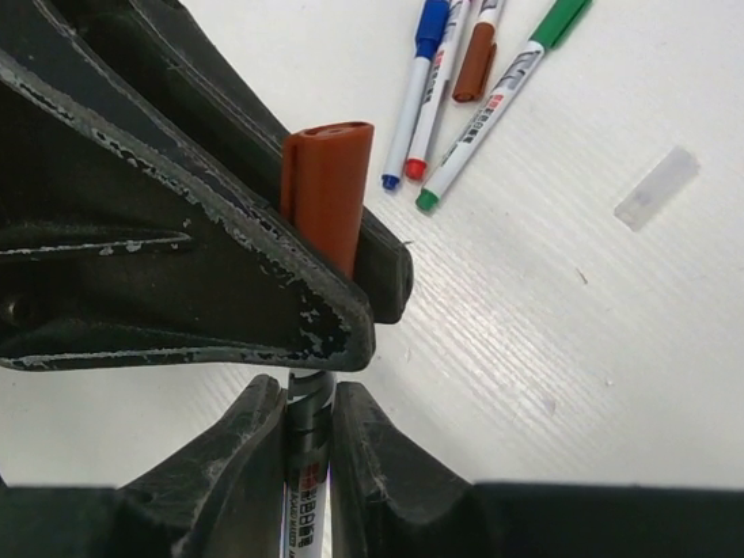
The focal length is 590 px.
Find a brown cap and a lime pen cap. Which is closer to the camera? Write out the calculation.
Brown cap: at (323, 150), depth ≈ 9.4 cm
Lime pen cap: at (555, 34), depth ≈ 28.7 cm
Compare the depths: 9.4 < 28.7
Closer to the camera: brown cap
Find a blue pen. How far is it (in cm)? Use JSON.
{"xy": [431, 40], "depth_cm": 30.2}
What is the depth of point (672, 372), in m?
0.254
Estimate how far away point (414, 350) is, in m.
0.285
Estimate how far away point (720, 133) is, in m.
0.266
